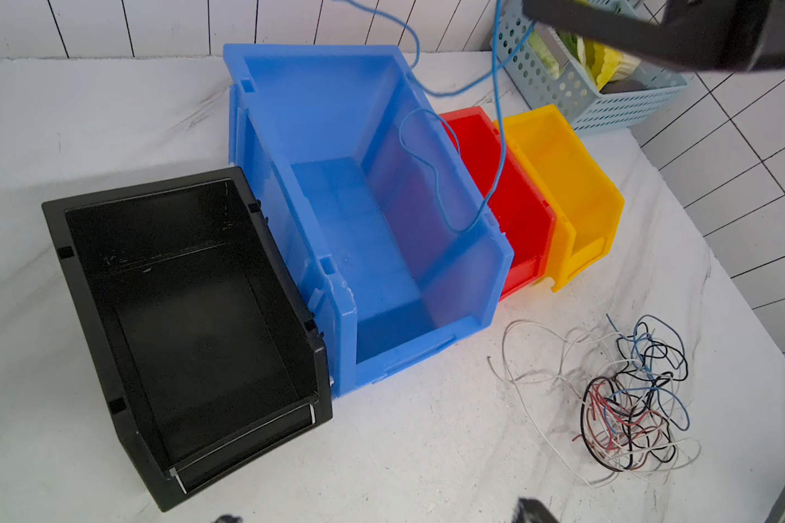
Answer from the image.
Determine the length of the black bin.
[1] 18.3 centimeters [2] 31.1 centimeters
[1] 18.3 centimeters
What's the camera depth reading for the black bin?
[1] 3.0 centimeters [2] 28.4 centimeters [3] 13.4 centimeters [4] 6.3 centimeters
[2] 28.4 centimeters
